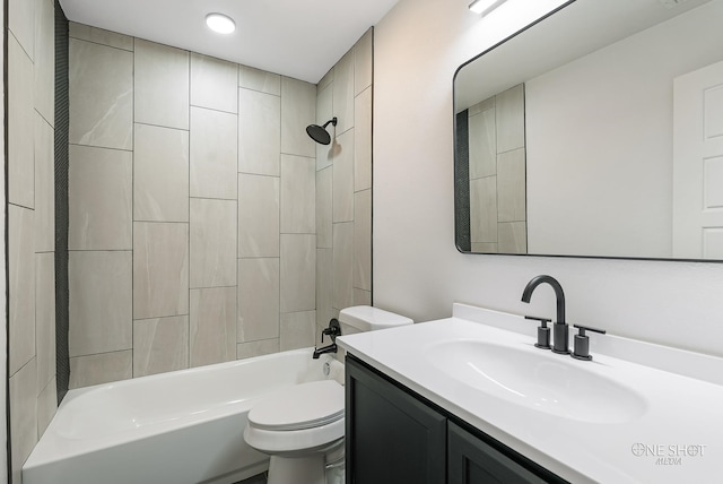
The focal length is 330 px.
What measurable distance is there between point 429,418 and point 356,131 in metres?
1.74

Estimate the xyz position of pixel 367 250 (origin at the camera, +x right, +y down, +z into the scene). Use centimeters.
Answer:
(4, 5, 196)

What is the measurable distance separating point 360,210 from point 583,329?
1.36 metres

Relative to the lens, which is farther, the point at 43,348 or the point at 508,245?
the point at 43,348

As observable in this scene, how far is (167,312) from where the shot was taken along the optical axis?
6.89 feet

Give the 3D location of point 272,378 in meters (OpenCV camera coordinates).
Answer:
(-0.63, 0.96, 2.37)

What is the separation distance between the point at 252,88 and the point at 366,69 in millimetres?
892

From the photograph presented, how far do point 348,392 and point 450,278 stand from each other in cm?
63

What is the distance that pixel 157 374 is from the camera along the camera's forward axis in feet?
6.77

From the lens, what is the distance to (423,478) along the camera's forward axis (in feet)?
2.45

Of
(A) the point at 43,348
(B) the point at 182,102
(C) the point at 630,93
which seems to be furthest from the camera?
(B) the point at 182,102

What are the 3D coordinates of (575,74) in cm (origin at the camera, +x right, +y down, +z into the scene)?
(64, -50, 100)

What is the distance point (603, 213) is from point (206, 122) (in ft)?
7.34

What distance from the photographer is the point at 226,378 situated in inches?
87.3

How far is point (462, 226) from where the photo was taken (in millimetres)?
1334

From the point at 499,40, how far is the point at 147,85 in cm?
200

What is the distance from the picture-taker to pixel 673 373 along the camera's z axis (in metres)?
0.77

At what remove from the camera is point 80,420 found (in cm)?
174

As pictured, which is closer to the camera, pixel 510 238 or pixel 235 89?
pixel 510 238

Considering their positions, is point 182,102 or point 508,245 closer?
point 508,245

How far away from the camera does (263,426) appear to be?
55.2 inches

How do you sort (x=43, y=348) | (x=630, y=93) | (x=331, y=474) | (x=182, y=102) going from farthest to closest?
(x=182, y=102), (x=331, y=474), (x=43, y=348), (x=630, y=93)

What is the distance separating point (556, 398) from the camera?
34.3 inches
